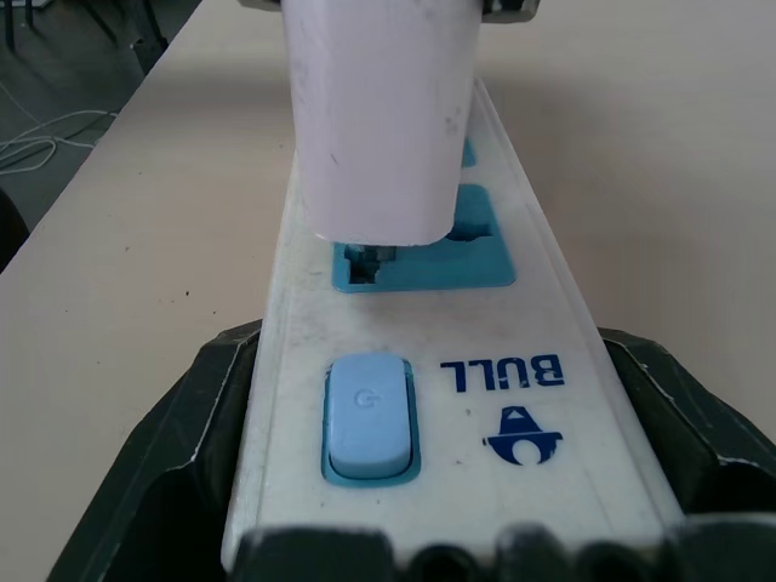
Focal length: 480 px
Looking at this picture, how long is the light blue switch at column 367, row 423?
0.018 m
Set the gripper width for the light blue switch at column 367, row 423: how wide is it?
0.011 m
